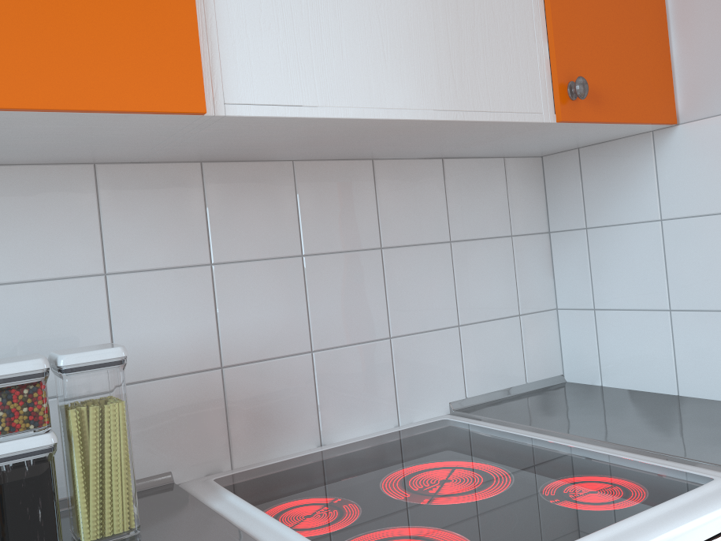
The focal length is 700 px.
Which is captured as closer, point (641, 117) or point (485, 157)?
point (641, 117)

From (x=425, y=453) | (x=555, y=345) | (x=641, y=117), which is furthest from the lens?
(x=555, y=345)

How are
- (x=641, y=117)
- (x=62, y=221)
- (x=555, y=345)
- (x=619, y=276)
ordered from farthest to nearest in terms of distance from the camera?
(x=555, y=345) > (x=619, y=276) > (x=641, y=117) > (x=62, y=221)

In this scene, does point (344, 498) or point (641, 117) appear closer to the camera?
point (344, 498)

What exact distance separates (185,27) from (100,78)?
0.43 ft

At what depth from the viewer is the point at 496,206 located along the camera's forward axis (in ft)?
5.35

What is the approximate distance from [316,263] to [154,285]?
12.7 inches

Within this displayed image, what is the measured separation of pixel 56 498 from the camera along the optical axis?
0.90m

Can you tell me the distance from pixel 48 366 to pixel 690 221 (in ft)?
3.94

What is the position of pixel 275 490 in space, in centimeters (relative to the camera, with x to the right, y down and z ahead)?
(-13, 34, 110)

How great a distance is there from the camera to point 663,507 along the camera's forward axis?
2.95 feet

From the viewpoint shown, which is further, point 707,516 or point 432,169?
point 432,169

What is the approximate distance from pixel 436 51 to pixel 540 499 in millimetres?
676

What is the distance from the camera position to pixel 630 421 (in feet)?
4.30

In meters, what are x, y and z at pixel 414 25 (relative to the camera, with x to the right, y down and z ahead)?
(0.08, -0.38, 1.07)

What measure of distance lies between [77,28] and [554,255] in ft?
4.07

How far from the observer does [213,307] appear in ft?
4.07

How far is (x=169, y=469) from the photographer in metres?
1.19

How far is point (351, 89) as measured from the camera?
100 cm

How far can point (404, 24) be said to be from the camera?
1.06 m

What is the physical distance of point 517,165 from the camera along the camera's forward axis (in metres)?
1.67

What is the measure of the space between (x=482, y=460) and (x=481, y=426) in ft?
0.71

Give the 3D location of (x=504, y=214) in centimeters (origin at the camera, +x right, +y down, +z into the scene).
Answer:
(33, -13, 164)
